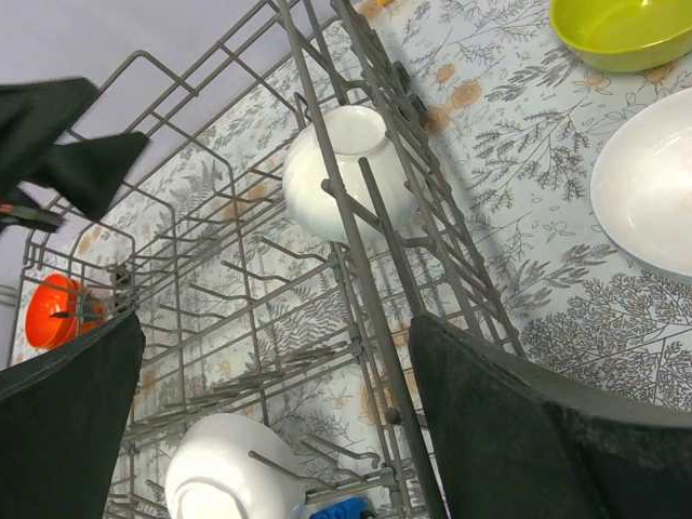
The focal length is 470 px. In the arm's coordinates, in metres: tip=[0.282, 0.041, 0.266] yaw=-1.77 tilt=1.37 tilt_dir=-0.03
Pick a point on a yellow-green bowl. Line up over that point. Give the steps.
Yellow-green bowl: pixel (627, 35)
Where the gripper would land: (513, 408)
Gap right in the picture ≈ 0.140 m
Gap up in the picture ≈ 0.261 m
Picture right, in the arm's axes = (cos(yaw), sin(yaw)) = (cos(-1.77), sin(-1.77)) = (-0.198, -0.980)
Picture up, in the arm's axes = (-sin(yaw), cos(yaw)) = (0.980, -0.198)
Move = gap right × picture right + gap up × picture up = 0.140 × (-0.198, -0.980) + 0.261 × (0.980, -0.198) = (0.228, -0.189) m
Target = tip + move = (0.282, 0.041) + (0.228, -0.189) = (0.510, -0.148) m
Distance to move = √(0.228² + (-0.189)²) = 0.296 m
Lined up before the move (within 0.02 m)? 0.296 ≥ 0.02, so no
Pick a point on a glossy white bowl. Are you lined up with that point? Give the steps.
Glossy white bowl: pixel (220, 483)
Where the gripper would land: (513, 408)
Gap right in the picture ≈ -0.167 m
Gap up in the picture ≈ -0.048 m
Picture right, in the arm's axes = (cos(yaw), sin(yaw)) = (cos(-1.77), sin(-1.77)) = (-0.198, -0.980)
Picture up, in the arm's axes = (-sin(yaw), cos(yaw)) = (0.980, -0.198)
Move = gap right × picture right + gap up × picture up = -0.167 × (-0.198, -0.980) + (-0.048) × (0.980, -0.198) = (-0.014, 0.173) m
Target = tip + move = (0.282, 0.041) + (-0.014, 0.173) = (0.268, 0.214) m
Distance to move = √((-0.014)² + 0.173²) = 0.174 m
Lined up (within 0.02 m)? 0.174 ≥ 0.02, so no
